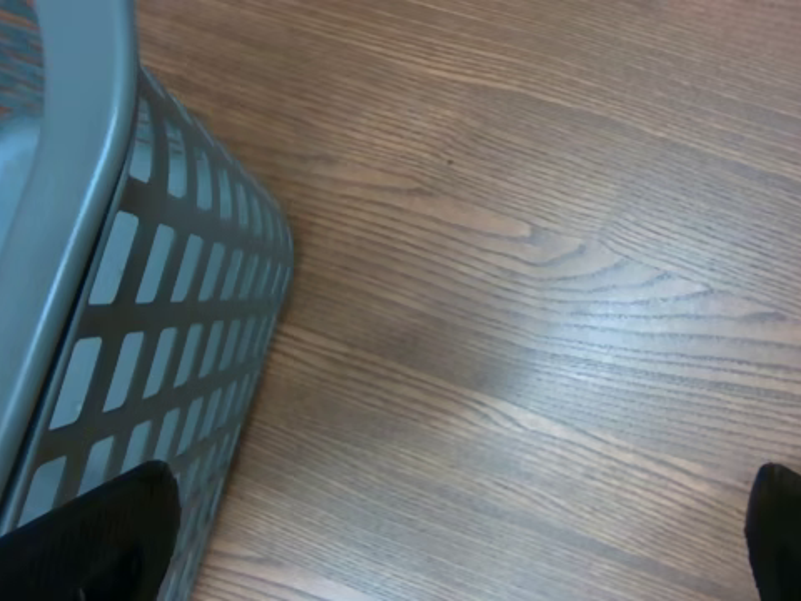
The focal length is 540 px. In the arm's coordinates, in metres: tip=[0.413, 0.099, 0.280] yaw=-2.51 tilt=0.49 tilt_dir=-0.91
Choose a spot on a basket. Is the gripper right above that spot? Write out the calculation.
Basket: at (107, 234)
Where the gripper would land: (461, 365)
Error right in the picture ≈ -0.090 m
Error up in the picture ≈ 0.052 m
Picture right, in the arm's axes = (cos(yaw), sin(yaw)) = (cos(-2.51), sin(-2.51)) = (-0.807, -0.590)
Picture up, in the arm's axes = (-sin(yaw), cos(yaw)) = (0.590, -0.807)
Move = error right · picture right + error up · picture up = -0.090 · (-0.807, -0.590) + 0.052 · (0.590, -0.807) = (0.103, 0.011) m
New position = tip + move = (0.413, 0.099) + (0.103, 0.011) = (0.516, 0.110) m
Distance to move = √(0.103² + 0.011²) = 0.104 m
Lined up (within 0.02 m)? 0.104 ≥ 0.02, so no
